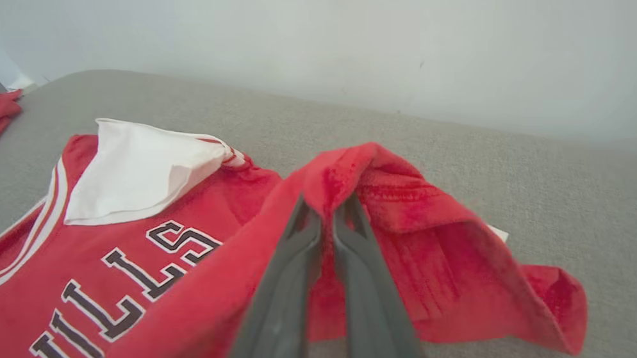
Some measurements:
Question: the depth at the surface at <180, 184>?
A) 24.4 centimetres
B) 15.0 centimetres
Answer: A) 24.4 centimetres

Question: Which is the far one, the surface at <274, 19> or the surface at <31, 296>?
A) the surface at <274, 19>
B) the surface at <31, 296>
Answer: A) the surface at <274, 19>

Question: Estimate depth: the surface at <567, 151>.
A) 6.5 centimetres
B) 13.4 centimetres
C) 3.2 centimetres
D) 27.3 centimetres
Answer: D) 27.3 centimetres

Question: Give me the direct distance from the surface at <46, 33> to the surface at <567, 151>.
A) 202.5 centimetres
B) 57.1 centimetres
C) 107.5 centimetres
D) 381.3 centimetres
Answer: C) 107.5 centimetres

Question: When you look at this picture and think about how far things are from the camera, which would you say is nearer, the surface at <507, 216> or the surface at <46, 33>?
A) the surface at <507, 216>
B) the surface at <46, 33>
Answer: A) the surface at <507, 216>

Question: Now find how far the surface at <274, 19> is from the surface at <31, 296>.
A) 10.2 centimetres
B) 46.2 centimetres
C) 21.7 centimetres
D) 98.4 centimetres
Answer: B) 46.2 centimetres

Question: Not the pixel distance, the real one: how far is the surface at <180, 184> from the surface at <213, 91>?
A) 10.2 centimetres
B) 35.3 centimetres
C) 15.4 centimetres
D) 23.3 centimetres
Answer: D) 23.3 centimetres

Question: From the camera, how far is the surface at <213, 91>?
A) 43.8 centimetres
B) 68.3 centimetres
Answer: A) 43.8 centimetres

